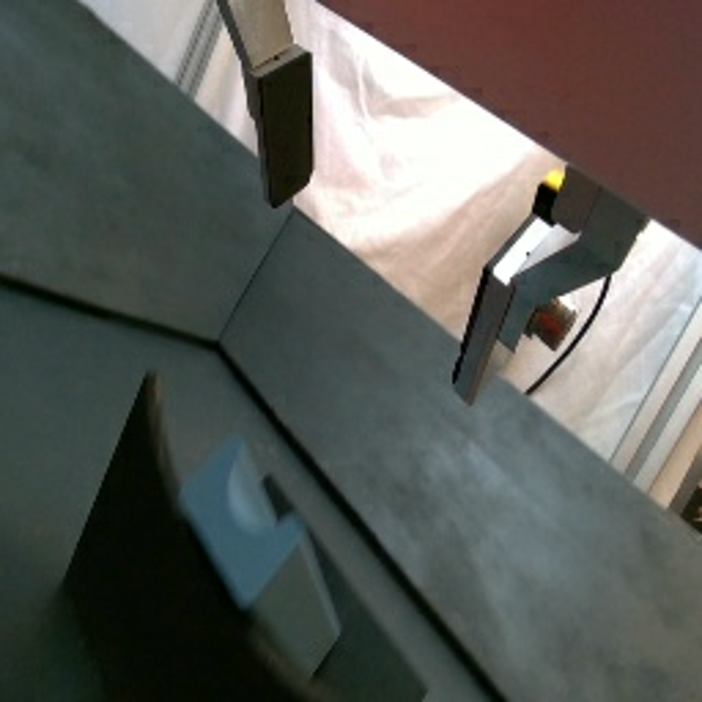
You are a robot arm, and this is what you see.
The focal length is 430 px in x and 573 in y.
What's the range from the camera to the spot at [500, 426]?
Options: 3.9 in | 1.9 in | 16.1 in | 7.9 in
16.1 in

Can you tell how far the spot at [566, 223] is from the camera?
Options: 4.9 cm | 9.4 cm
9.4 cm

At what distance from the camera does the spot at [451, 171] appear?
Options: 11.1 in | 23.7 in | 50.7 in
23.7 in

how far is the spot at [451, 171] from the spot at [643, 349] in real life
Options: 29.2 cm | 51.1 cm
29.2 cm

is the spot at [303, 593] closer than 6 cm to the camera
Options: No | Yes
No

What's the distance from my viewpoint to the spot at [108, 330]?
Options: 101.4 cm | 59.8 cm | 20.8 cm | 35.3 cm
35.3 cm

